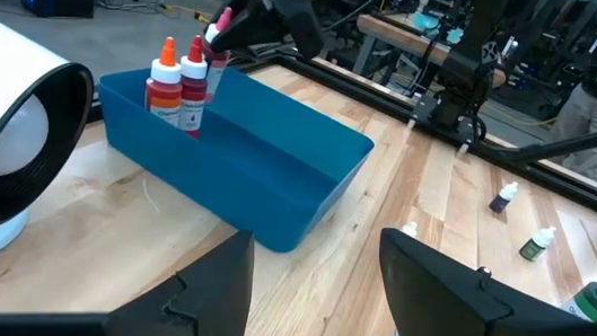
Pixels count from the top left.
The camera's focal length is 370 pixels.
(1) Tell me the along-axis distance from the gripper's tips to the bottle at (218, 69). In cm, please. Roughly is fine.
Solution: 33
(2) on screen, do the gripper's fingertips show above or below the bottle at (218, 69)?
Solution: below
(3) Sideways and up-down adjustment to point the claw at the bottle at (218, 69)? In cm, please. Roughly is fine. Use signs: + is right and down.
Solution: (-9, -4)
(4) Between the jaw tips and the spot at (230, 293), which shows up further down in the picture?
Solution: the spot at (230, 293)
